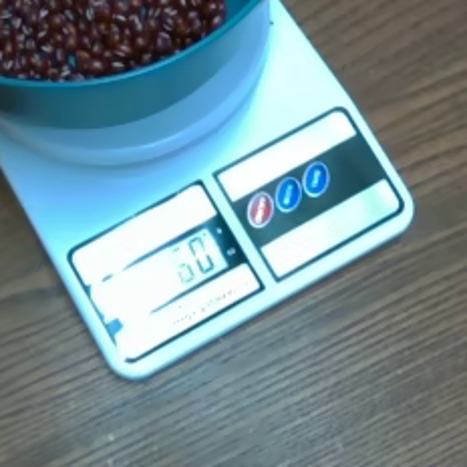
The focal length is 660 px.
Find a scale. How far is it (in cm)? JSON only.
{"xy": [200, 208], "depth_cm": 28.5}
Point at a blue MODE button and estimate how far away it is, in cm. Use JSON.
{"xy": [317, 174], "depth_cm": 28.8}
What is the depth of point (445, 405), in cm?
28.1
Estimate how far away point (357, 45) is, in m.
0.324
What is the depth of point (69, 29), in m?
0.276
